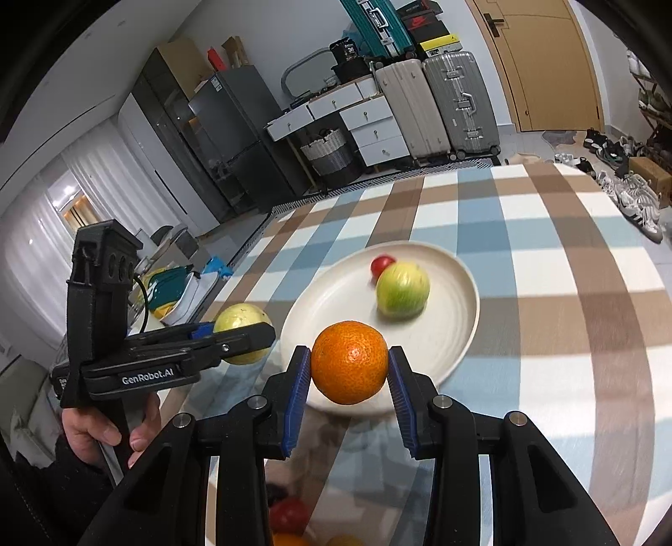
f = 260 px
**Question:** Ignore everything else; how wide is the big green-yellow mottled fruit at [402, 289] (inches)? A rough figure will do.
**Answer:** 2 in

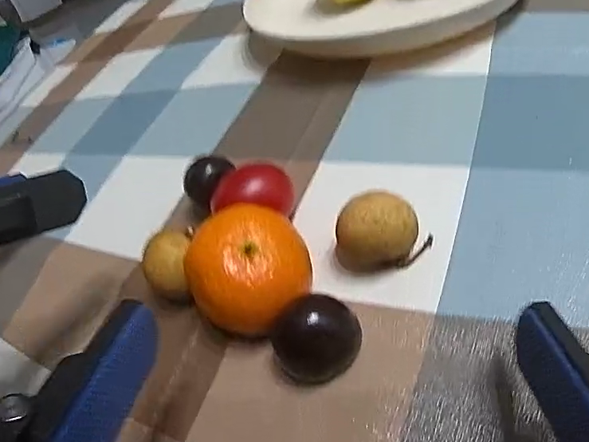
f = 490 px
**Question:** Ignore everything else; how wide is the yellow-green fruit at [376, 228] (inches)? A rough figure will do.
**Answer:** 1 in

